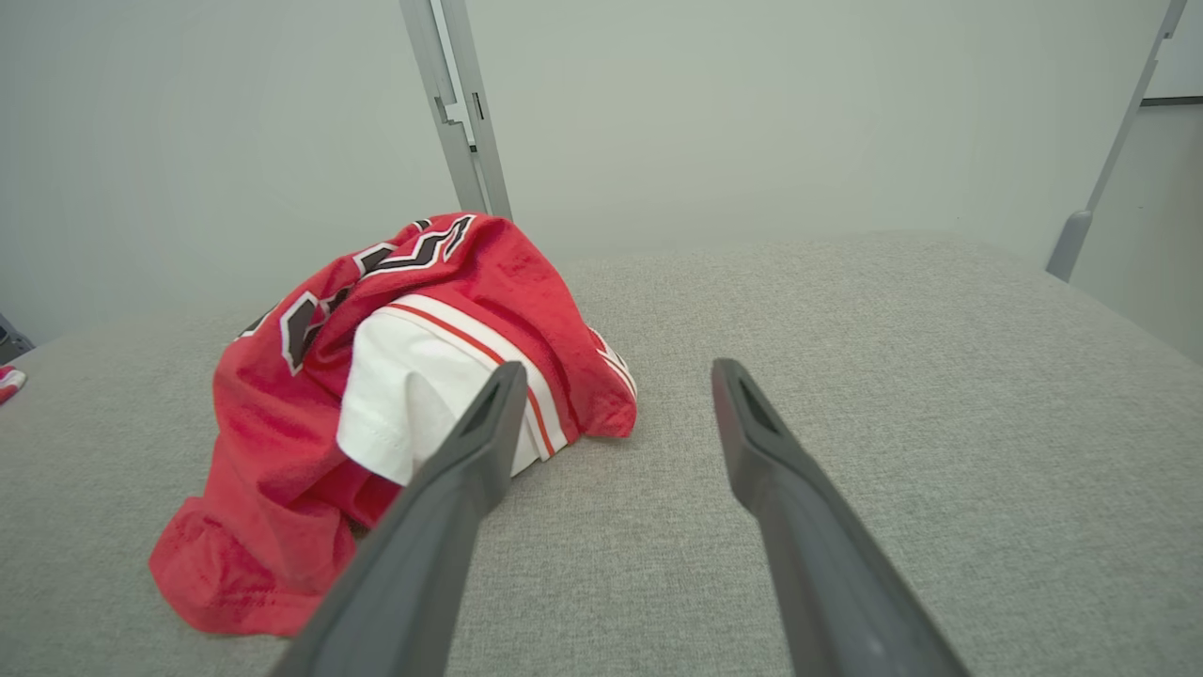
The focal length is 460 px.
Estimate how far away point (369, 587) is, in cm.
5.9
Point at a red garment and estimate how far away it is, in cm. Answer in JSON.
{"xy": [252, 553], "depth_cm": 18.9}
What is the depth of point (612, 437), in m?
0.258
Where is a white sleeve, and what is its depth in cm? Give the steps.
Position in the image: (415, 379)
Opposite edges: (360, 464), (433, 334)
Apparent size = sqrt((433 - 360)^2 + (464 - 334)^2) = 149 px
Actual size: about 6.2 cm
Depth = focal length * actual size / apparent size = 460 * 6.2 / 149 = 19.1 cm
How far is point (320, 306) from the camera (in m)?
0.220
